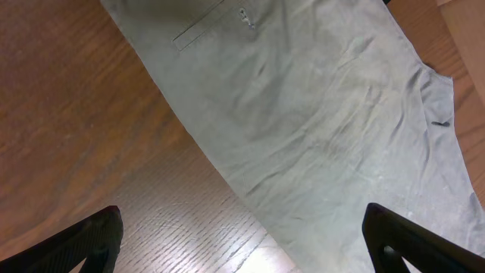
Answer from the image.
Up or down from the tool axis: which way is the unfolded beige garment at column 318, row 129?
down
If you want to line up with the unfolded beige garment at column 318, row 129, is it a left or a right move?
right
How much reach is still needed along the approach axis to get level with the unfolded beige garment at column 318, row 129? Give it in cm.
17.6cm
